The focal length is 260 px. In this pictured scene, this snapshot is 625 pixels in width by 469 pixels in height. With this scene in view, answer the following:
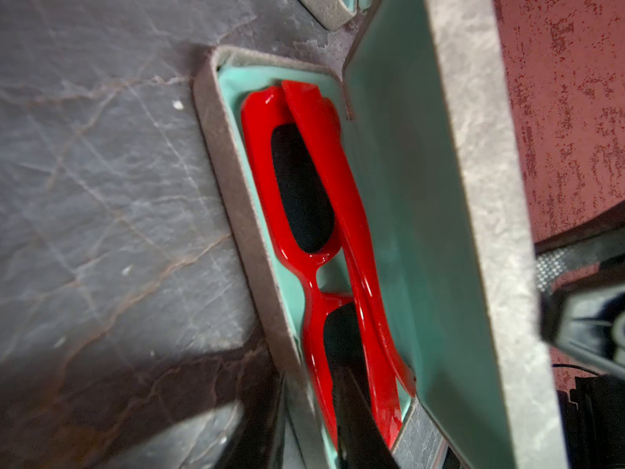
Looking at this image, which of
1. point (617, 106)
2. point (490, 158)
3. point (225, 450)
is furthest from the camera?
point (617, 106)

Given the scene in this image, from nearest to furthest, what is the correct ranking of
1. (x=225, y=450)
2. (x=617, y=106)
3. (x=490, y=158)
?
(x=490, y=158) → (x=225, y=450) → (x=617, y=106)

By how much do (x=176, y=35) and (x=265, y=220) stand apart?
0.205 ft

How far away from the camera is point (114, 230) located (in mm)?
68

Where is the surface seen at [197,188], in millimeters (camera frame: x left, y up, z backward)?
(37, 14, -85)

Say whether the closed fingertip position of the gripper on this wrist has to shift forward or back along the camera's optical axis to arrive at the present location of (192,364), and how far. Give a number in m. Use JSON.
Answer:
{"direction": "back", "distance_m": 0.017}

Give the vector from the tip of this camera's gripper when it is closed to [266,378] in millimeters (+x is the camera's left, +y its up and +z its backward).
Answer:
(17, 0, -1)

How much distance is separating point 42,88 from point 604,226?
165 millimetres

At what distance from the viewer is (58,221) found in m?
0.06

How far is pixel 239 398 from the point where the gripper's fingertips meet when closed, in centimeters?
2.5

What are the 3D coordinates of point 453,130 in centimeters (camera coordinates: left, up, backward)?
(-3.3, 2.3, -6.1)

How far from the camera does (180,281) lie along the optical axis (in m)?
0.08

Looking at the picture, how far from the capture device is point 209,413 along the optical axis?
0.08 meters

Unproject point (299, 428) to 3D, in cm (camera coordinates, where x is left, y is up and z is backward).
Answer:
(0.5, -6.8, -9.8)

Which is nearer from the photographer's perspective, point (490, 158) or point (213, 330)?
point (490, 158)

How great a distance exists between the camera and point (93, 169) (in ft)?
0.22

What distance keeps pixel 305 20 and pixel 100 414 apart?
6.50 inches

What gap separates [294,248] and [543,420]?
0.283 feet

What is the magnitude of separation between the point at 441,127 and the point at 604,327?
6.0 centimetres

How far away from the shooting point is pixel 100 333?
0.06 m

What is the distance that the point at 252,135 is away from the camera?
0.09m

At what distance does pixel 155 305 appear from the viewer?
73mm

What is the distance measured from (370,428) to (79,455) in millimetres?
68

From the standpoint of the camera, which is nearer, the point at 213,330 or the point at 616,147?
the point at 213,330

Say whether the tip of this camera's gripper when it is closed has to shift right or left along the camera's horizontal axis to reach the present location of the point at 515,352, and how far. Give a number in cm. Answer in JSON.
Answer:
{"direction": "right", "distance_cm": 5.2}

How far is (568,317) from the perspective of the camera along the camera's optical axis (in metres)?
0.07

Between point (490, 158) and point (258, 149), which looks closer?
point (490, 158)
